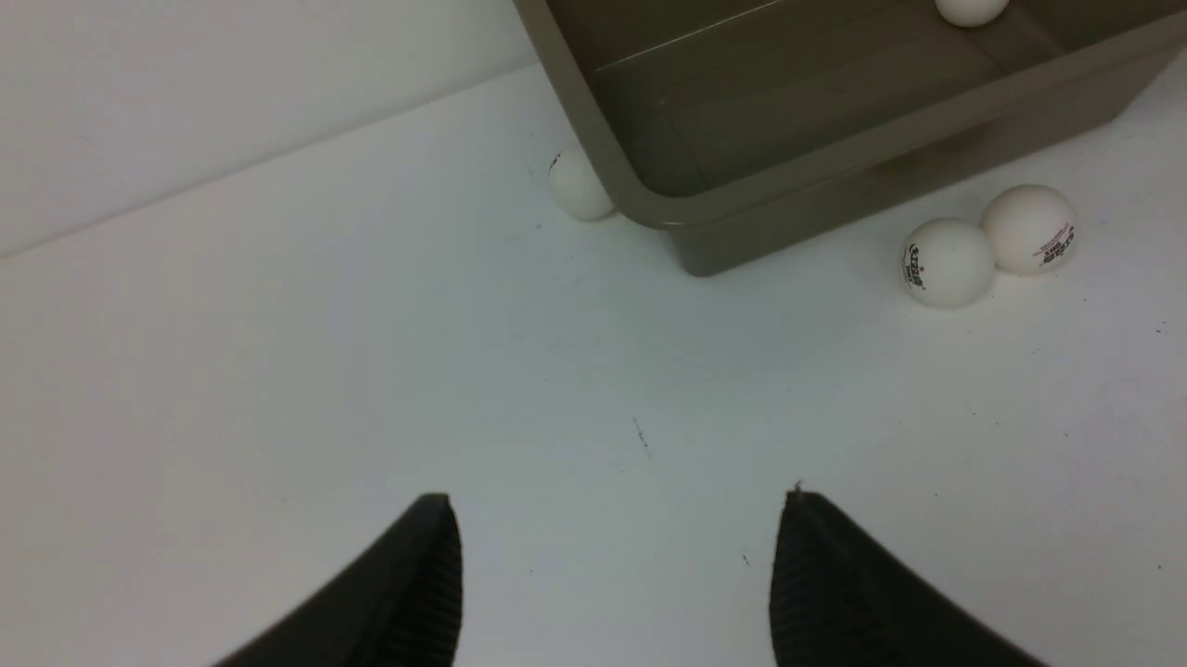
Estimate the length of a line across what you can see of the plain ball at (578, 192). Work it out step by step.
True size ≈ 3.7 cm
Edges: (558, 155), (593, 218)
Apparent size = √((593 − 558)² + (218 − 155)²) = 72 px
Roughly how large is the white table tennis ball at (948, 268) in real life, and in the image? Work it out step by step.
True size ≈ 4.0 cm
Edges: (948, 219), (948, 307)
Apparent size = 307 − 219 = 88 px
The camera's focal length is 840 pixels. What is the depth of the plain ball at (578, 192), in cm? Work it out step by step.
Distance from the camera = focal length × true size / apparent size = 840 × 3.7 / 72 = 43.2 cm
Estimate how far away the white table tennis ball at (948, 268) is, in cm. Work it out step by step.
Distance from the camera = focal length × true size / apparent size = 840 × 4.0 / 88 = 38.2 cm
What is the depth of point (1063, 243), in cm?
37.1
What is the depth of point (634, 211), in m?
0.336
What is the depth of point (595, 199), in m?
0.433
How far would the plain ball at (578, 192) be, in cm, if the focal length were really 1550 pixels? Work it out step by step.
Distance from the camera = focal length × true size / apparent size = 1550 × 3.7 / 72 = 79.7 cm
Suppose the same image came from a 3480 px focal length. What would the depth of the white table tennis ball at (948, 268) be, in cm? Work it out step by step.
Distance from the camera = focal length × true size / apparent size = 3480 × 4.0 / 88 = 158.2 cm
